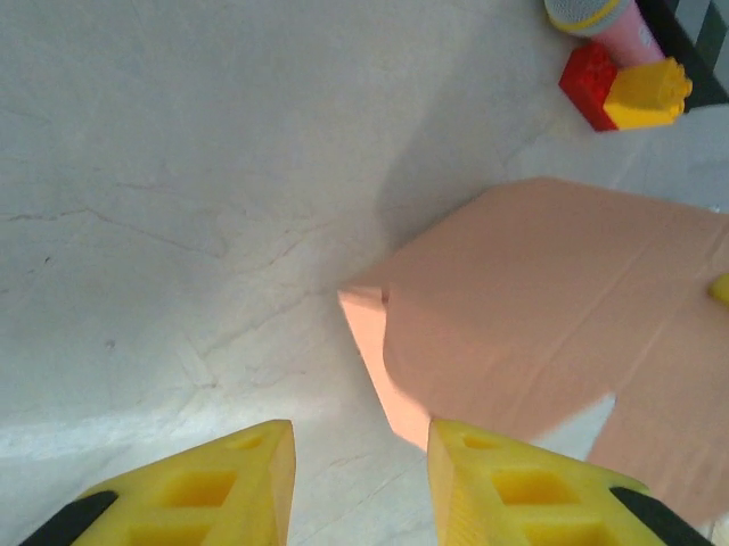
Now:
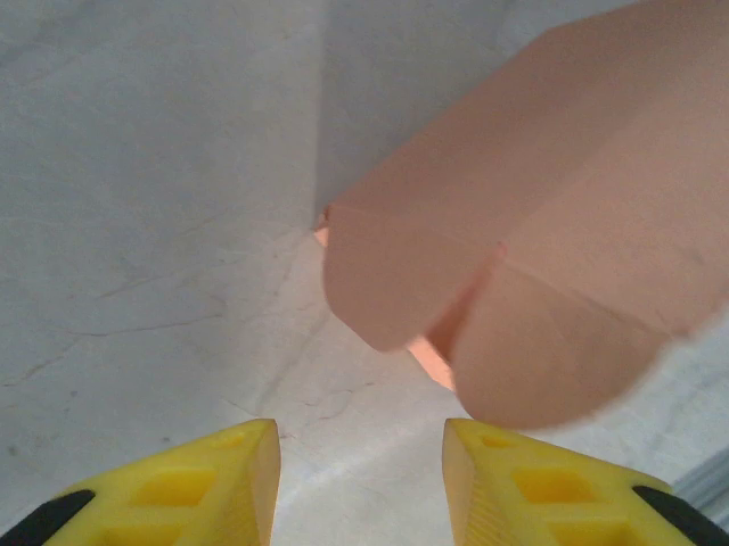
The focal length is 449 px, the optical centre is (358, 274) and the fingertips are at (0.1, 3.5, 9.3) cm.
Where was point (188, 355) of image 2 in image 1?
[172, 277]
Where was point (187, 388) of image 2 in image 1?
[156, 306]
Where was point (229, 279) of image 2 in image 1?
[243, 230]
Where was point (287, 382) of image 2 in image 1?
[240, 341]
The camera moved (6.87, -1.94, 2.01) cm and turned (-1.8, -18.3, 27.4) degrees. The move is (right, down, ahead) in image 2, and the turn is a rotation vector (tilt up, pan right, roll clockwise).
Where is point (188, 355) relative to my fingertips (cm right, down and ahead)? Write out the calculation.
In image 1: (172, 277)
Lens distortion: small
Without the rotation = (172, 277) rotated by (1.8, 18.3, -27.4) degrees = (337, 310)
Disparity in x = 337 - 188 = 149 px
Pixels from centre = 337 - 358 = -21 px
Depth = (focal length × move right - pixels from centre × move ahead) / disparity = (449 × 6.87 - (-21) × 2.01) / 149 = (3084.63 - (-42.21)) / 149 = 3126.84 / 149 = 21.0 cm
Right of the camera = (x - centre x) × depth / focal length = (188 - 358) × 21.0 / 449 = -8.0 cm
Down from the camera = (y - centre y) × depth / focal length = (355 - 274) × 21.0 / 449 = 3.8 cm
From the fingertips = (right, down, depth) - fingertips = (-8.0, 3.8, 21.0) - (0.1, 3.5, 9.3) = (-8.1, 0.3, 11.7) cm
Would the fingertips close on that exact spot? no
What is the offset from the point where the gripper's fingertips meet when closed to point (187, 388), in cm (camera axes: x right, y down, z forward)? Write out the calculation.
In image 1: (156, 306)
Lens distortion: small
Without the rotation = (156, 306) rotated by (1.8, 18.3, -27.4) degrees = (337, 340)
Disparity in x = 337 - 187 = 150 px
Pixels from centre = 337 - 358 = -21 px
Depth = (focal length × move right - pixels from centre × move ahead) / disparity = (449 × 6.87 - (-21) × 2.01) / 150 = (3084.63 - (-42.21)) / 150 = 3126.84 / 150 = 20.8 cm
Right of the camera = (x - centre x) × depth / focal length = (187 - 358) × 20.8 / 449 = -7.9 cm
Down from the camera = (y - centre y) × depth / focal length = (388 - 274) × 20.8 / 449 = 5.3 cm
From the fingertips = (right, down, depth) - fingertips = (-7.9, 5.3, 20.8) - (0.1, 3.5, 9.3) = (-8.0, 1.8, 11.5) cm
Would the fingertips close on that exact spot? no
